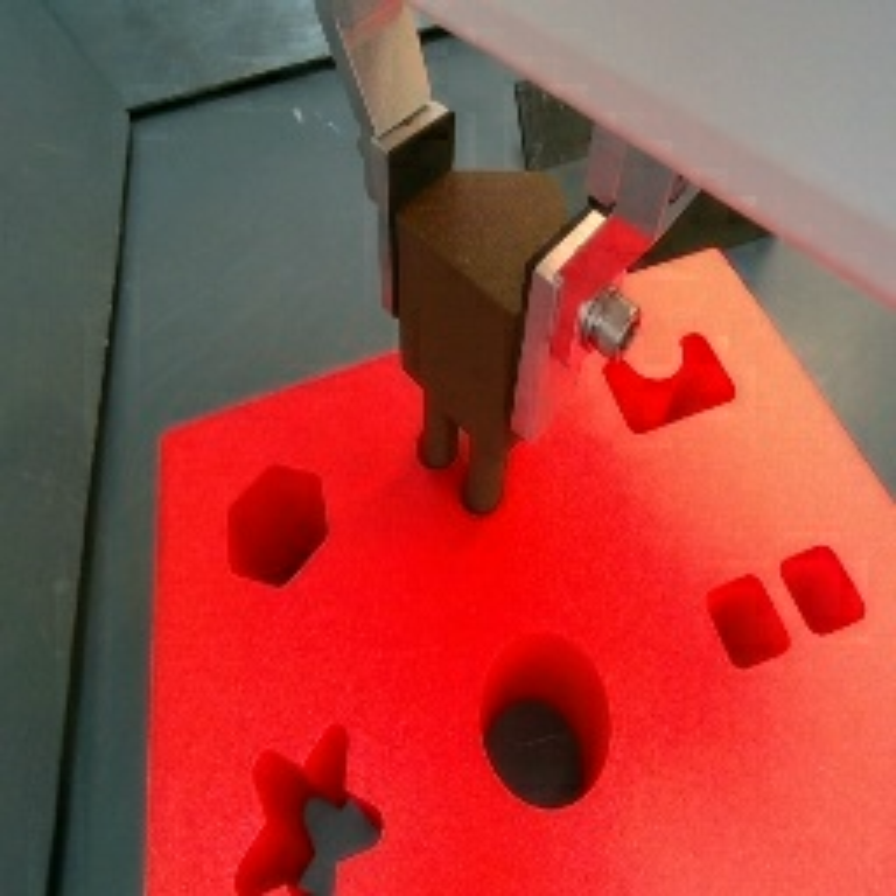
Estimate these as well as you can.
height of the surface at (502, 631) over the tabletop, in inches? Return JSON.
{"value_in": 1.9}
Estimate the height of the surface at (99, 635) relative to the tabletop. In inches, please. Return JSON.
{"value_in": 0.0}
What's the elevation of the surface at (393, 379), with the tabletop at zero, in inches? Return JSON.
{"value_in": 1.9}
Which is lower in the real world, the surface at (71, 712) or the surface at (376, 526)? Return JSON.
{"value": "surface at (71, 712)"}
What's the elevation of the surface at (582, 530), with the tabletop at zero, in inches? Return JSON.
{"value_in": 1.9}
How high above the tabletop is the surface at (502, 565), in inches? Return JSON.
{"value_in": 1.9}
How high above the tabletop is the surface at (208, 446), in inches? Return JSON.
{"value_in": 1.9}
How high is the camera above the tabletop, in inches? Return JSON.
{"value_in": 8.0}
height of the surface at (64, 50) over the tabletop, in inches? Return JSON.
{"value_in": 1.7}
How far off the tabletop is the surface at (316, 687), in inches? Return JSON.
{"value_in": 1.9}
